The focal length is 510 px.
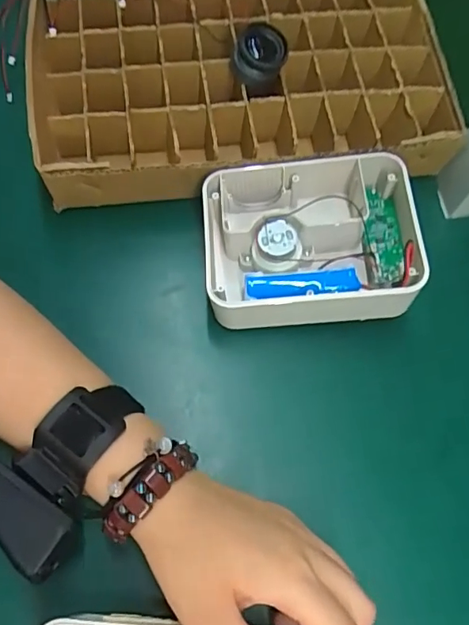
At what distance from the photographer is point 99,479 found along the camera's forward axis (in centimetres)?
24.5

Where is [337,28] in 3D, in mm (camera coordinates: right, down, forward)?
(75, -210, 390)

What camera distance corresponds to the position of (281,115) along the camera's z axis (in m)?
0.367

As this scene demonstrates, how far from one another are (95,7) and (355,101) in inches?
8.64

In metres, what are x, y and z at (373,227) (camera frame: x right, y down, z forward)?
(0.089, -0.054, 0.339)

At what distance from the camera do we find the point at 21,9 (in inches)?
15.29

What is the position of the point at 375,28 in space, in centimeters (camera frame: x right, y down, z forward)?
(10.4, -21.4, 39.8)

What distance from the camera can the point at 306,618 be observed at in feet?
0.714

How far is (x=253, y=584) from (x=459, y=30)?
1201 millimetres

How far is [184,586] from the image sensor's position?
22.3cm

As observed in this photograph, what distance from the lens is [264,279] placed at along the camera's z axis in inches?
12.48

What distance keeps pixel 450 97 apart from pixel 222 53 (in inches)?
6.35

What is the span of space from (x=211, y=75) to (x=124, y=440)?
10.68 inches

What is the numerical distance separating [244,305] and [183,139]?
0.501 ft

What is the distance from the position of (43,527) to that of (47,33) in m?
0.338

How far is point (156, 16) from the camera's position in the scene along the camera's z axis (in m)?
0.394

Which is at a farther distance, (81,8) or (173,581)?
(81,8)

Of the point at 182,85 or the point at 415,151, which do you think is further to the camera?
the point at 182,85

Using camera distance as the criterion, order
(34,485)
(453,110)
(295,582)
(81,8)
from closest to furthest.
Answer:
1. (295,582)
2. (34,485)
3. (453,110)
4. (81,8)

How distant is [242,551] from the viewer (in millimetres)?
226

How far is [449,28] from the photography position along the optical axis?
1.085 metres

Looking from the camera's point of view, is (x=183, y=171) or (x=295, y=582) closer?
(x=295, y=582)

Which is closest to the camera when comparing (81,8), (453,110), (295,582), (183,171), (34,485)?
(295,582)
